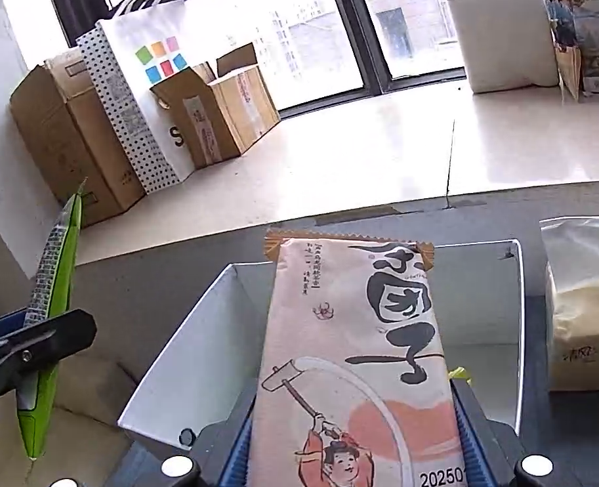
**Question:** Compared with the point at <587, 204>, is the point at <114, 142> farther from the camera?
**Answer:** yep

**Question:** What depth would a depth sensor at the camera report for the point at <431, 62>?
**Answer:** The depth is 31.7 inches.

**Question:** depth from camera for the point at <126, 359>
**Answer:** Close to 31.9 inches.

